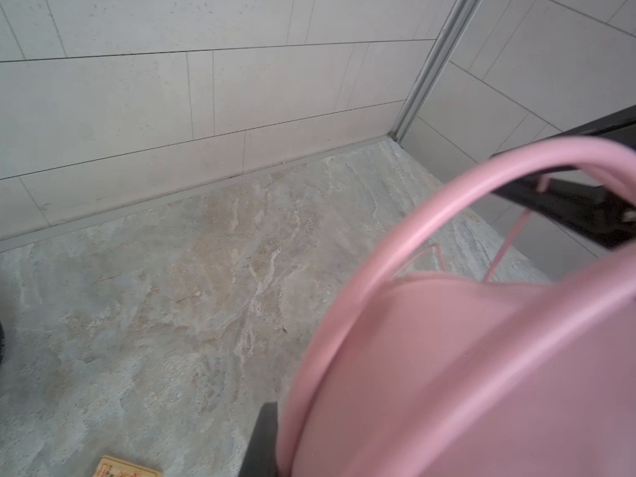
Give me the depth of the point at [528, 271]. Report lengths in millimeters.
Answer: approximately 605 millimeters
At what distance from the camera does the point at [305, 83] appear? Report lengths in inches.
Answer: approximately 20.9 inches
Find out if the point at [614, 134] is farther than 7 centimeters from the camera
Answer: yes
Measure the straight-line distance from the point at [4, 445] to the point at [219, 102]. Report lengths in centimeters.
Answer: approximately 46.8 centimeters
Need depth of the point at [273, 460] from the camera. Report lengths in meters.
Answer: approximately 0.068 meters
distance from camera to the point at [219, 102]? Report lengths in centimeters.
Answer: approximately 44.3 centimeters
